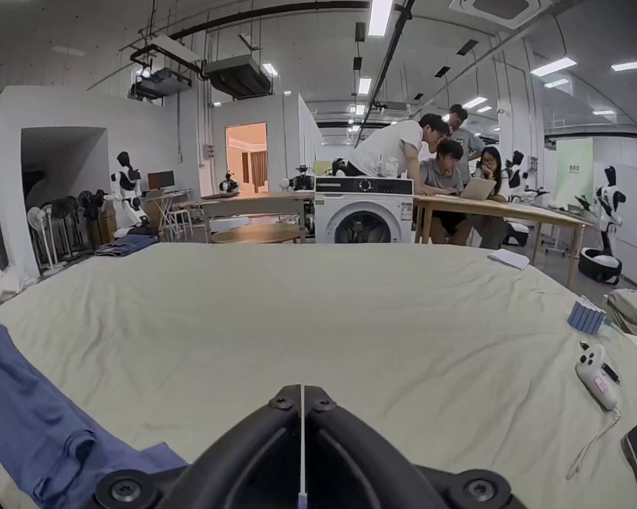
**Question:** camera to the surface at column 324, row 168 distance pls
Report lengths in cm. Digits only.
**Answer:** 734.2

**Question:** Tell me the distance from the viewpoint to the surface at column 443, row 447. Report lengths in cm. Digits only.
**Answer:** 20.1

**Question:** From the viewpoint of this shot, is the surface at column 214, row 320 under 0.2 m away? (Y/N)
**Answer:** N

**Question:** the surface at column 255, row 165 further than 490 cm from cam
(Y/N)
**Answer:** Y

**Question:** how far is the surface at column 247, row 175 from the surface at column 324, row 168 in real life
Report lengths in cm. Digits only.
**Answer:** 228.5

